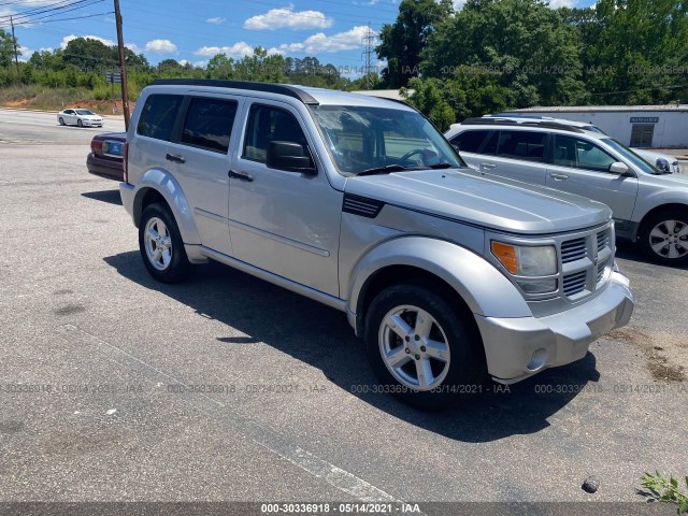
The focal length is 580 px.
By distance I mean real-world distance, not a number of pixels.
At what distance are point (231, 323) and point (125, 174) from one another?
2423 mm

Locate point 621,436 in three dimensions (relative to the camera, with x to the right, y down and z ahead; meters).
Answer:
(1.73, 1.11, 3.58)

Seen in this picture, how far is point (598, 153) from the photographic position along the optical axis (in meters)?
8.34

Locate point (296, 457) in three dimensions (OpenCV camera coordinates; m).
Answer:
(-0.26, 1.10, 3.18)

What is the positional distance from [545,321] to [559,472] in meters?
0.84

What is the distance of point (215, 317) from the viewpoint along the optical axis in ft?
16.9

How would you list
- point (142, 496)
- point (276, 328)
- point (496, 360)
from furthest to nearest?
point (276, 328)
point (496, 360)
point (142, 496)

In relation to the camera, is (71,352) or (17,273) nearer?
(71,352)

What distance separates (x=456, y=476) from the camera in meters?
3.09

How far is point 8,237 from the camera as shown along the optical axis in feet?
25.0

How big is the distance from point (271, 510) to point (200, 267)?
167 inches

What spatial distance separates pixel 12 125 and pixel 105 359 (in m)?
39.3

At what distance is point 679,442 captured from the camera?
3541 mm

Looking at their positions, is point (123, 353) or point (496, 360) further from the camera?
point (123, 353)

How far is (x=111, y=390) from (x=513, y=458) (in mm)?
2573

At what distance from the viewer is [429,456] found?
3266 mm

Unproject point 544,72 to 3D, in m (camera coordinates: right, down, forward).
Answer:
(17.77, -16.44, 51.00)

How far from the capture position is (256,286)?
238 inches

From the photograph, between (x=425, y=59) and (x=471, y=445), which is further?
(x=425, y=59)

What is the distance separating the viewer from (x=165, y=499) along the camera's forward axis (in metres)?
2.80

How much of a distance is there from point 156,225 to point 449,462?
3.95m

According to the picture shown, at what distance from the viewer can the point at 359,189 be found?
4.02m

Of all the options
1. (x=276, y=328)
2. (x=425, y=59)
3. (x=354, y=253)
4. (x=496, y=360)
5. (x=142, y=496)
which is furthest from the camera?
(x=425, y=59)
